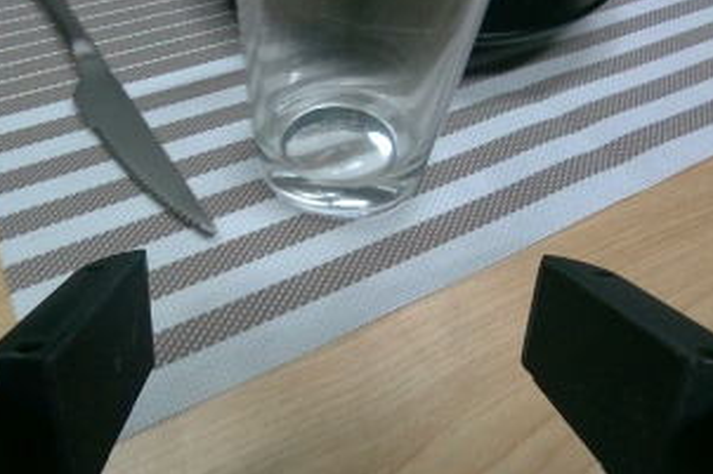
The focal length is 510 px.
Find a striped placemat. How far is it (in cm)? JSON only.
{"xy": [548, 163], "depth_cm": 20.2}
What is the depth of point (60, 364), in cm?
6.6
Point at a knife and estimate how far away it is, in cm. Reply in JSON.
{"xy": [116, 112], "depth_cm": 20.8}
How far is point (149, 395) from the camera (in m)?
0.142
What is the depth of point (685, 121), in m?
0.221
